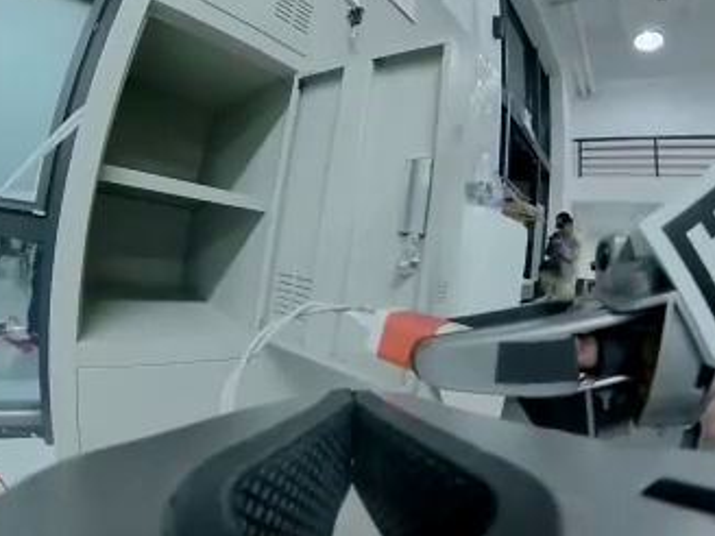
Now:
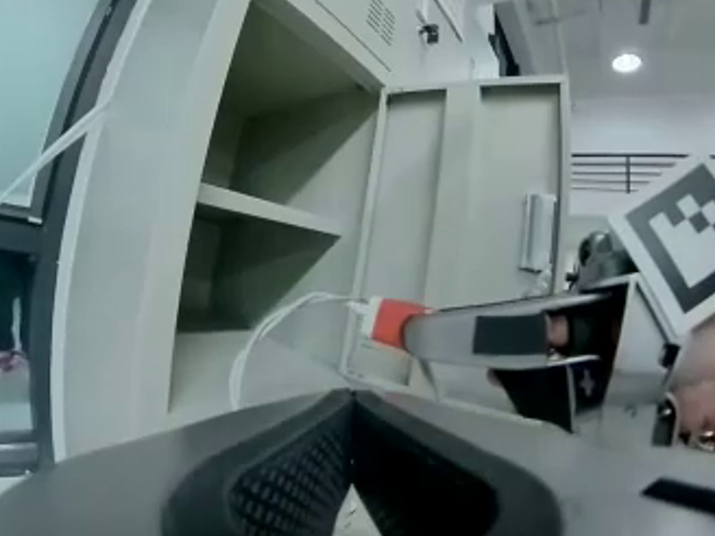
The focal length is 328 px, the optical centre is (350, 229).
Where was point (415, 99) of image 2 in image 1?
[321, 80]
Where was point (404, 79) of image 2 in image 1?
[321, 63]
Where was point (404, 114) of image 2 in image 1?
[313, 95]
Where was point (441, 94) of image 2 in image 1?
[340, 72]
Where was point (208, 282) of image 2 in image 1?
[179, 262]
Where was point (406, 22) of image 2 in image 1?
[328, 10]
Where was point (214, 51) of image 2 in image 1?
[111, 64]
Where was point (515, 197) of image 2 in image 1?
[399, 162]
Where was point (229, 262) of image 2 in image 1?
[196, 244]
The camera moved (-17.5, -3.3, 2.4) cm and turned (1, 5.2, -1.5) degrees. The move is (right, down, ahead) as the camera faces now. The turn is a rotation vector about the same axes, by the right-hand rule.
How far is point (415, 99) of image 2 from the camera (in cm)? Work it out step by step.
Same point in image 1: (321, 80)
Lens distortion: too large to triangulate
Depth by eye ≈ 45.7 cm
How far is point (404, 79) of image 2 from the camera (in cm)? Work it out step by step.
Same point in image 1: (321, 63)
Lens distortion: too large to triangulate
Depth by eye ≈ 51.3 cm
